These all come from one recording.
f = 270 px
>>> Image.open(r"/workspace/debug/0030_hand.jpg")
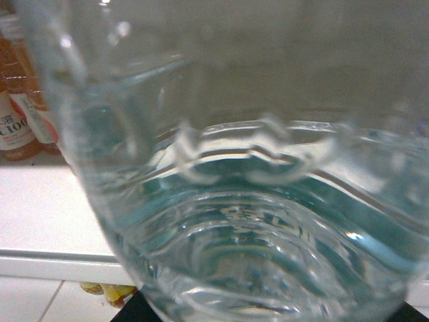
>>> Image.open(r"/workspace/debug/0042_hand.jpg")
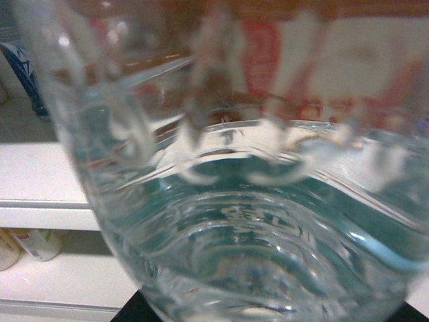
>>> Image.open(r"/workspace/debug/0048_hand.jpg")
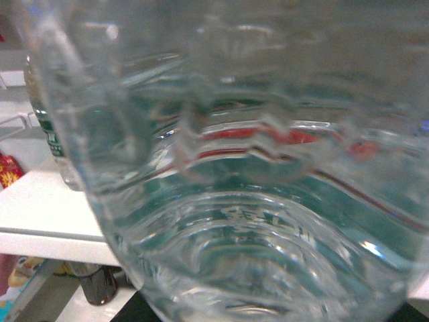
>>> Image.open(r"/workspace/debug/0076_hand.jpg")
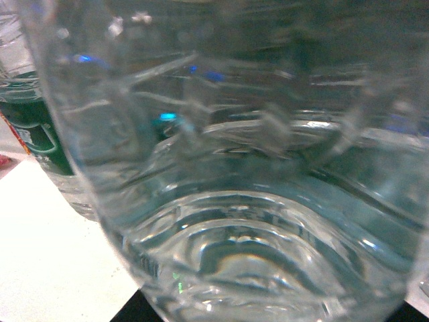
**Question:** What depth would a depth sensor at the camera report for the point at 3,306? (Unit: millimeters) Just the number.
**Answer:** 252

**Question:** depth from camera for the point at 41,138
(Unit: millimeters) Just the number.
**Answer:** 155

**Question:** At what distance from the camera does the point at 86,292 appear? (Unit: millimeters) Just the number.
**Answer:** 209

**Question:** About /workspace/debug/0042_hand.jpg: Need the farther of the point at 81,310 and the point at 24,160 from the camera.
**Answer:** point at 81,310

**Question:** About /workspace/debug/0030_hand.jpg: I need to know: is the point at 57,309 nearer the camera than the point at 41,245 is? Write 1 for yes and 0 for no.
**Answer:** 0

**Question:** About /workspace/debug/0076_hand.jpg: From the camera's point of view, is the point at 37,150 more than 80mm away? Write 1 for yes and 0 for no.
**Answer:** 1

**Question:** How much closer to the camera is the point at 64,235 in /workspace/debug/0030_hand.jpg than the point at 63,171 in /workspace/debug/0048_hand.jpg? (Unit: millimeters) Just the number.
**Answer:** 85

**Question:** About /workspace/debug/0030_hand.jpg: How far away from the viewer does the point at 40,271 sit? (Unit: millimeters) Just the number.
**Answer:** 298

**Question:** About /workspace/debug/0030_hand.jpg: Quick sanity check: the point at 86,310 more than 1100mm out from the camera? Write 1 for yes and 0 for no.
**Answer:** 0

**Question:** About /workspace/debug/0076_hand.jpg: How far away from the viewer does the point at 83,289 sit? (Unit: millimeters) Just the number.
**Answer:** 213

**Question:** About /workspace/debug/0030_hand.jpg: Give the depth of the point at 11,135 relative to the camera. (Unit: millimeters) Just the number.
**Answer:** 400

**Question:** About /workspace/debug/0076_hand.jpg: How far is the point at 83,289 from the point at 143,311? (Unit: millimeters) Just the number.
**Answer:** 174

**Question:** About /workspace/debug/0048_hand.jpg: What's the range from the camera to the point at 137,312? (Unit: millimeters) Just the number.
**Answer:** 76

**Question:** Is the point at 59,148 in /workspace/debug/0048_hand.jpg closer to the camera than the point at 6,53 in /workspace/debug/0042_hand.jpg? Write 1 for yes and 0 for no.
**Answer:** 1

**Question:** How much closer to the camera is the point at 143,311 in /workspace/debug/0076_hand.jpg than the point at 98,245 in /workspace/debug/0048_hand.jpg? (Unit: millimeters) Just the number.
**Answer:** 245

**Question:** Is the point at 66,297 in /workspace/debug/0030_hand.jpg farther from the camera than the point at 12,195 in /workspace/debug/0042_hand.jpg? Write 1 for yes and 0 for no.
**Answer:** 1

